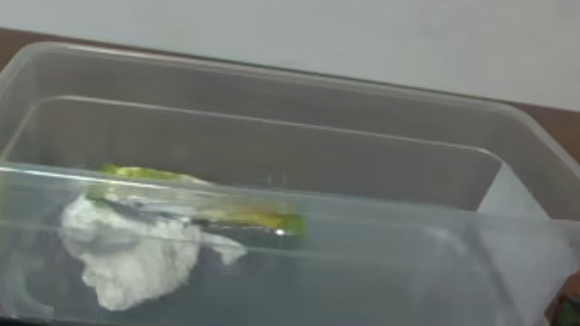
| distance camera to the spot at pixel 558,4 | 0.609 meters |
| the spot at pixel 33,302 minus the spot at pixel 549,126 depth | -0.346 meters |
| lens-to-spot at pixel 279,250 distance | 0.270 meters |
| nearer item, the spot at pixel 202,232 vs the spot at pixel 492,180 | the spot at pixel 202,232 |
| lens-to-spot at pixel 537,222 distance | 0.272 meters |
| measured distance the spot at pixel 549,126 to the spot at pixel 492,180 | 0.288 meters |
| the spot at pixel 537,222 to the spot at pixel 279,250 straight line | 0.121 meters |
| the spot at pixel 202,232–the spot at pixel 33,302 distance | 0.100 meters |
